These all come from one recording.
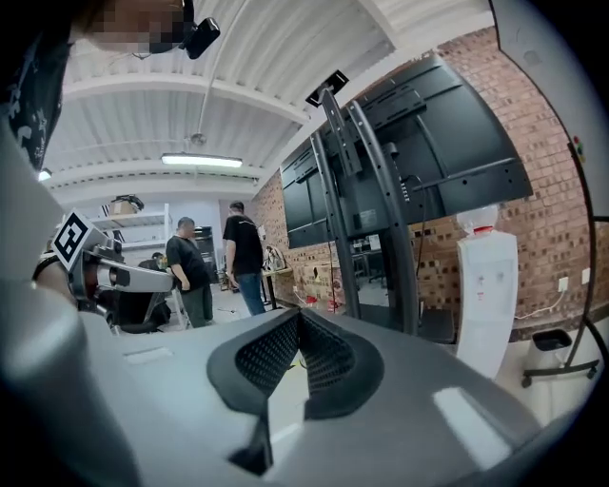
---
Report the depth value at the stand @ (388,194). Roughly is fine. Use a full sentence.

Along the camera's viewing axis, the stand @ (388,194) is 36 cm out.

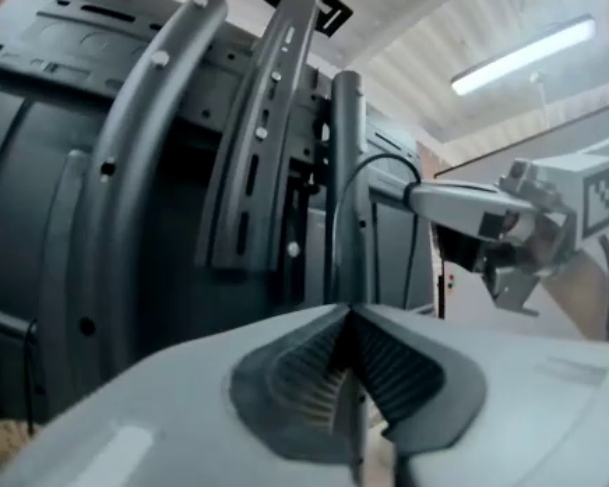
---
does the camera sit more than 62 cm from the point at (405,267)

no

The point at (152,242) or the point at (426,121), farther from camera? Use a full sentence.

As for the point at (152,242) and the point at (426,121), the farther away is the point at (426,121).

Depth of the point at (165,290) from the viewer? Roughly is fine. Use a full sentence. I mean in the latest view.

The distance from the camera to the point at (165,290) is 19 cm.

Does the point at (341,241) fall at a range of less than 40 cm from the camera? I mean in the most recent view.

yes

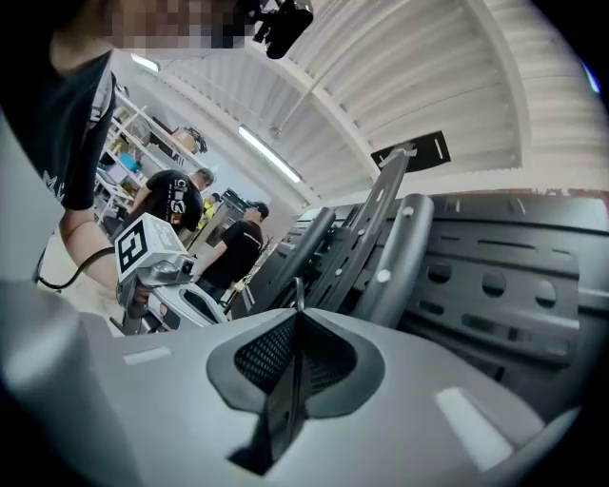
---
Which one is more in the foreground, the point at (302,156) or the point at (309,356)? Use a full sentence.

Of the point at (302,156) and the point at (309,356), nearest the camera position is the point at (309,356).

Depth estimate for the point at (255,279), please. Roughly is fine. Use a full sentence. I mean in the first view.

The distance from the camera to the point at (255,279) is 137 cm.

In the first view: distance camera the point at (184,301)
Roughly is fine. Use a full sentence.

From where the picture was taken, the point at (184,301) is about 131 cm away.

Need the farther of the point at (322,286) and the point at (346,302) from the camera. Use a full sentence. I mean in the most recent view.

Between the point at (322,286) and the point at (346,302), the greater distance from the camera belongs to the point at (322,286).

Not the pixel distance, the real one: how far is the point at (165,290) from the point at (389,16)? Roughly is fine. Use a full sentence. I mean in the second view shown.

A straight line from the point at (165,290) to the point at (389,16) would be 186 cm long.

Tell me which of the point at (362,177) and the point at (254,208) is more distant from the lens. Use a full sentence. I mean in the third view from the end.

Of the point at (362,177) and the point at (254,208), the one farther from the camera is the point at (254,208).

